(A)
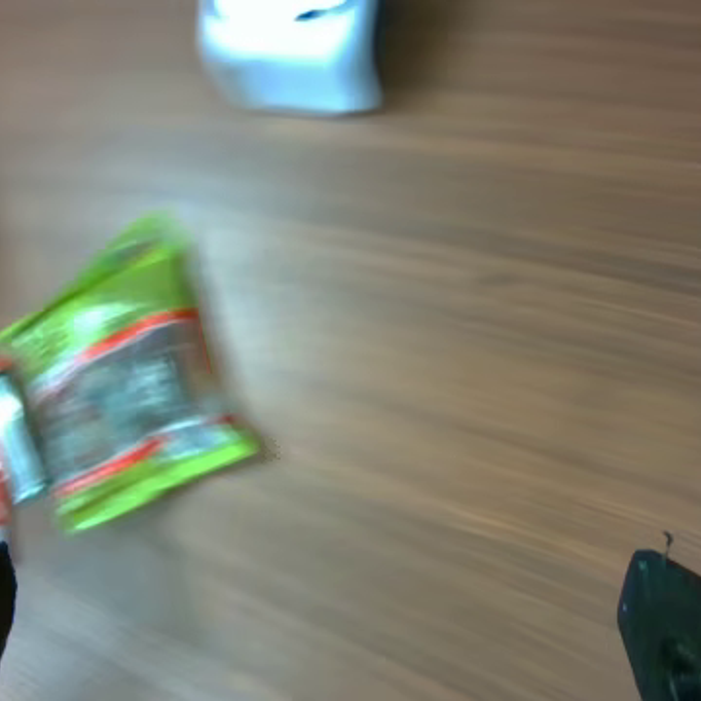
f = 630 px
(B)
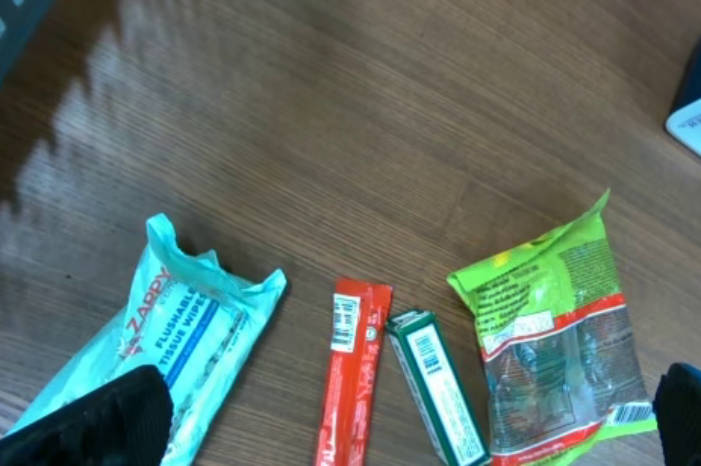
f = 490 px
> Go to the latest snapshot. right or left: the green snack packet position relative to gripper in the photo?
right
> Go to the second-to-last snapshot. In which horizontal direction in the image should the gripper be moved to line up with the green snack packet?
left
